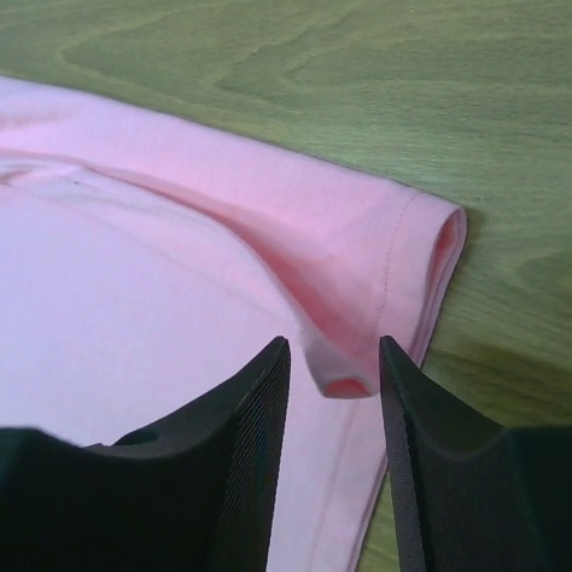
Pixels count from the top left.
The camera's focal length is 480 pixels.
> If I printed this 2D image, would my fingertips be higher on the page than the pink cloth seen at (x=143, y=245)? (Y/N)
N
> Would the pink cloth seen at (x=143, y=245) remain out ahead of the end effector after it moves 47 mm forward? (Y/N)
Y
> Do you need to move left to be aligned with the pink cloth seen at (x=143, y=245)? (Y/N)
Y
